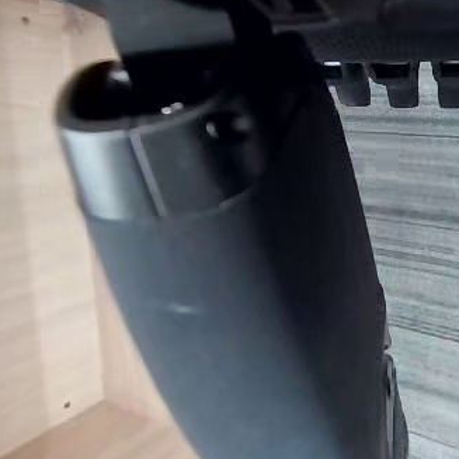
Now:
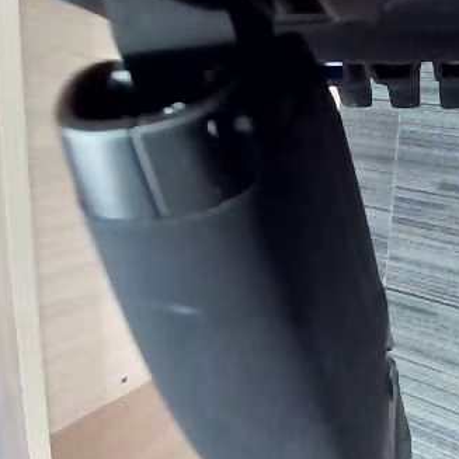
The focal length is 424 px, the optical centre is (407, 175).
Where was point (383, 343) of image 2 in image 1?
on the gripper
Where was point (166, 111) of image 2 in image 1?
on the gripper
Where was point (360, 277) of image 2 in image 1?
on the gripper
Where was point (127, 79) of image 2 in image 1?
on the gripper
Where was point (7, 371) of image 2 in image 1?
out of view
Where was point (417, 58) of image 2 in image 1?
on the gripper
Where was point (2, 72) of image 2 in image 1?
out of view
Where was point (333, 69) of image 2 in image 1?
on the gripper
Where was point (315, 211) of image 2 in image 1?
on the gripper
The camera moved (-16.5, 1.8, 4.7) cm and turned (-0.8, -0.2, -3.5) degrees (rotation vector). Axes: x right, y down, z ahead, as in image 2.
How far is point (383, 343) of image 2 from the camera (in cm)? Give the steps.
Same point in image 1: it moves with the camera, so can't triangulate
Depth ≈ 8.9 cm
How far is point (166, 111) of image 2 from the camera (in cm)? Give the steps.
Same point in image 1: it moves with the camera, so can't triangulate
Depth ≈ 4.7 cm
